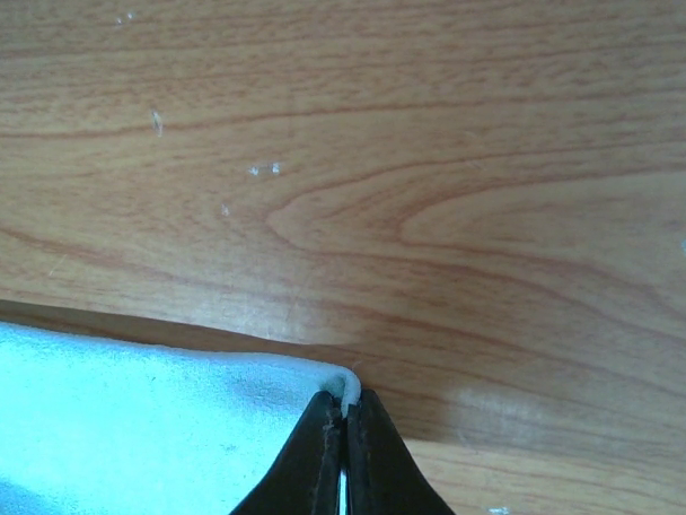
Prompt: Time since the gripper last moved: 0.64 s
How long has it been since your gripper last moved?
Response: 0.64 s

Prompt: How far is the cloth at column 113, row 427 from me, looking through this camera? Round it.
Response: around 4 inches

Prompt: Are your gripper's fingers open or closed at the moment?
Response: They are closed together, pinching the corner of the fabric.

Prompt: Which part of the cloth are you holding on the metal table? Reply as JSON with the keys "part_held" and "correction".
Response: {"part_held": "a corner", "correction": "The table has a wood-grain surface; it doesn't look like metal."}

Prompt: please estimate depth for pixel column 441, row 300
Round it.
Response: around 3 inches

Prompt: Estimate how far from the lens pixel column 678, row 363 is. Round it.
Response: around 3 inches

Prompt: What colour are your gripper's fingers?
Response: Black

